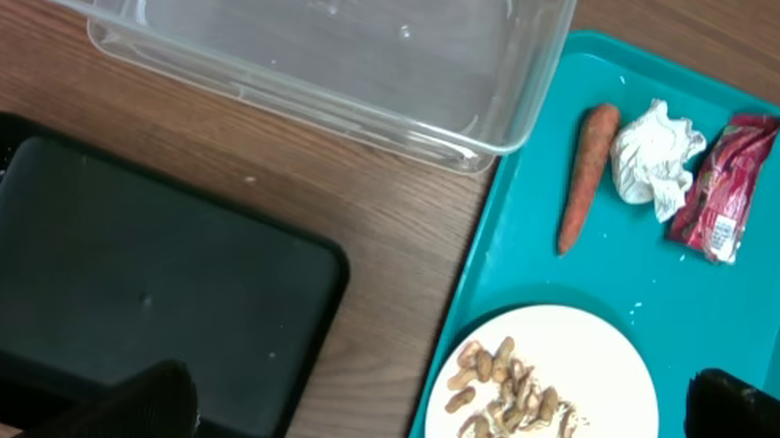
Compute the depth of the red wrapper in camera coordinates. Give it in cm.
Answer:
about 42.2 centimetres
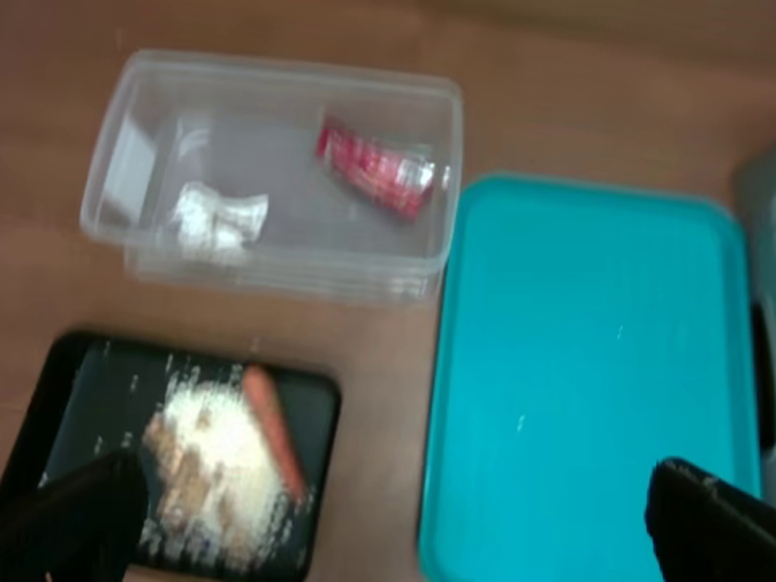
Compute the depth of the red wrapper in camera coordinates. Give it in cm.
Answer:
about 55.9 centimetres
